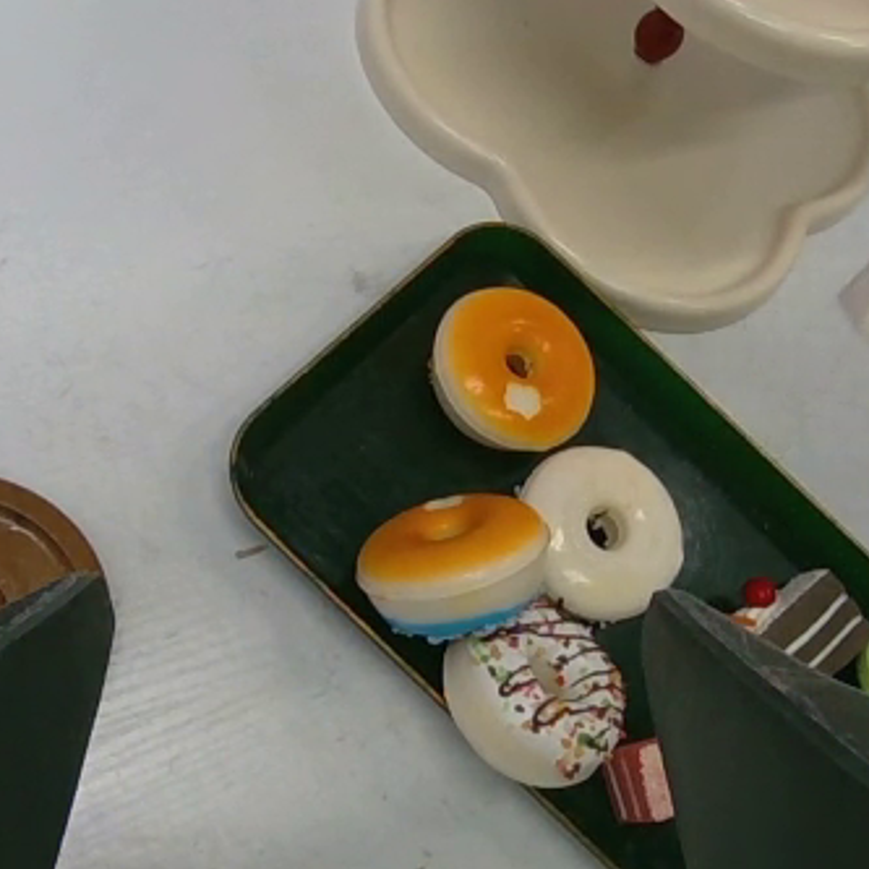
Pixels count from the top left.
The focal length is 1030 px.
- Would the layered donut at x=450, y=567 turn out narrow enough for fingers spreading to 3.3 centimetres? True or false?
- False
- Given the location of the layered donut at x=450, y=567, what camera-frame translation (left/right, up/down, forward/back) would bring the cream donut at x=536, y=698 to it? Report lengths in cm.
- Left 2.9 centimetres, then up 4.4 centimetres, then back 0.1 centimetres
